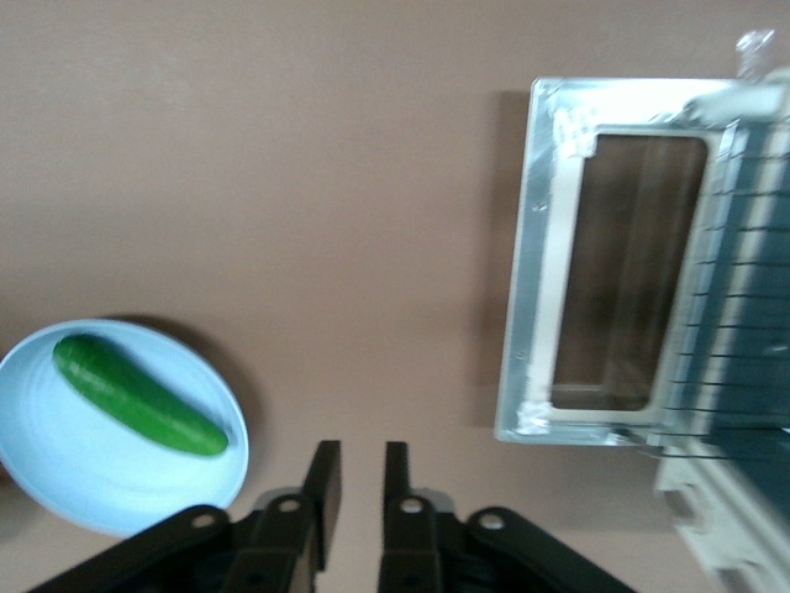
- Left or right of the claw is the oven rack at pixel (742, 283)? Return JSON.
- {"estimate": "right"}
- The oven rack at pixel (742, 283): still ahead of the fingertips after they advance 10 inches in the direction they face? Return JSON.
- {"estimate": false}
